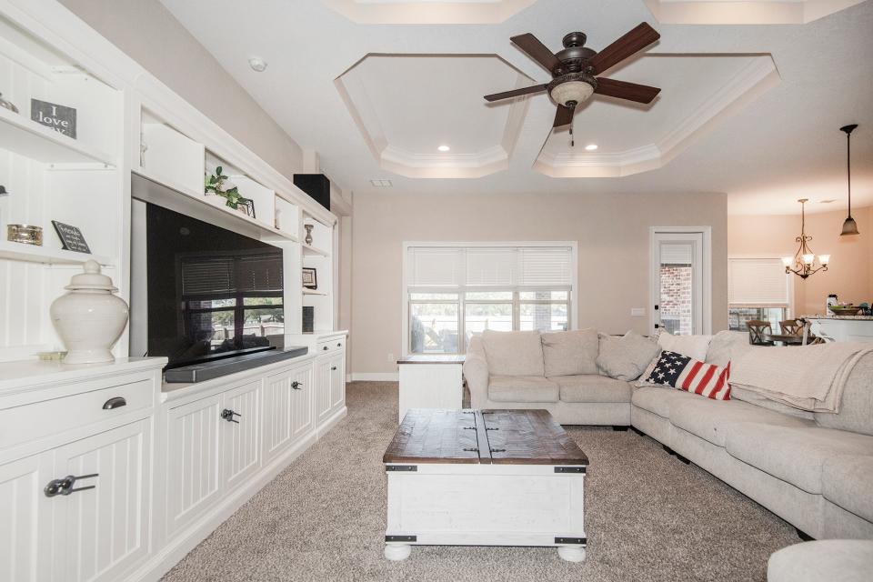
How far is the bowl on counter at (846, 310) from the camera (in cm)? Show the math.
Opposite edges: (829, 310), (859, 310)
True size ≈ 38.8 cm
Size in the image = 859 − 829 = 30 px
Focal length ≈ 420 px
Distance = focal length × true size / size in the image = 420 × 38.8 / 30 = 543.2 cm
